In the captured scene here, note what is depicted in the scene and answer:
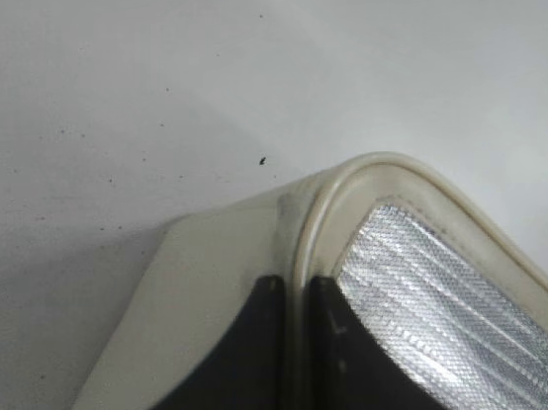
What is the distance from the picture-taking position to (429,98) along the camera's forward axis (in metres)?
0.33

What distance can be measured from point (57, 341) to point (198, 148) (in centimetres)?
11.4

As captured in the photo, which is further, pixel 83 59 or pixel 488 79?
pixel 488 79

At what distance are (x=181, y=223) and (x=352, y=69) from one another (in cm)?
15.1

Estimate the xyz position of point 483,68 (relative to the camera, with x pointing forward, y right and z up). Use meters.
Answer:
(0.359, 0.156, 0.102)

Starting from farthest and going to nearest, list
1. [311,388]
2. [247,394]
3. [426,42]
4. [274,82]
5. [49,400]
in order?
[426,42] → [274,82] → [49,400] → [311,388] → [247,394]

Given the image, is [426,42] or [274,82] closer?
[274,82]

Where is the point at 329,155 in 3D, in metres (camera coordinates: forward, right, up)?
(0.296, 0.034, 0.030)

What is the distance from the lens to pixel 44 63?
0.24 metres

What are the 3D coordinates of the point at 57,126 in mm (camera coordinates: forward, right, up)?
(237, -104, 38)

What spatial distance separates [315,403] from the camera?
101 millimetres

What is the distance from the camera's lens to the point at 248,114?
27.8 centimetres

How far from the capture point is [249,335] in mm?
90

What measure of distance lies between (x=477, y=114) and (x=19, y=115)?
293 mm

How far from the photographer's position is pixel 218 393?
0.239ft

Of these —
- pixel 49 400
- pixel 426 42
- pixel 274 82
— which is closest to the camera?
pixel 49 400

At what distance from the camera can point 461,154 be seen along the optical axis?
338 mm

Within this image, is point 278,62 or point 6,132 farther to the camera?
point 278,62

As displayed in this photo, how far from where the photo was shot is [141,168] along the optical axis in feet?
0.82

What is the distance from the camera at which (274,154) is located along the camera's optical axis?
0.28 m

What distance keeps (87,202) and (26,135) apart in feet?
0.14

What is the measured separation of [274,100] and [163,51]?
0.07 metres
